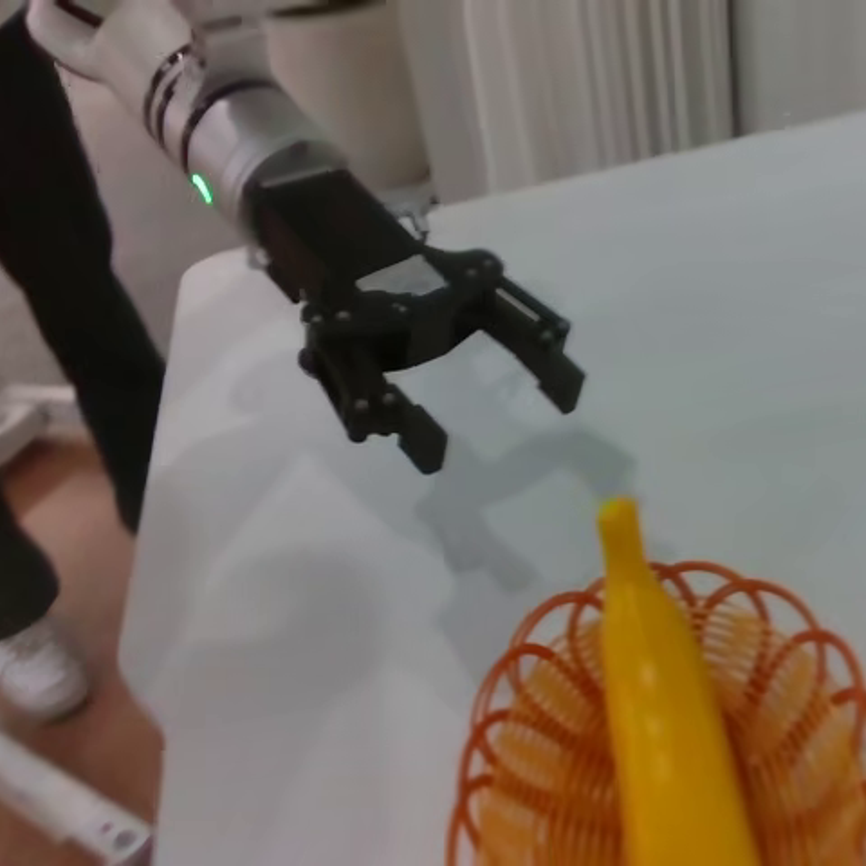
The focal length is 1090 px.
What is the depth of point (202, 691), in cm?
44.4
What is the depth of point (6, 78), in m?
1.242
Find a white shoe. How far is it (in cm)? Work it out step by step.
Location: (36, 668)
Opposite edges: (19, 633), (58, 716)
Size in pixels = √((58 − 19)² + (716 − 633)²) = 92 px
Actual size ≈ 13.3 cm
Depth = focal length × actual size / size in pixels = 1090 × 13.3 / 92 = 157.6 cm
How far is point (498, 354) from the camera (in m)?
0.627
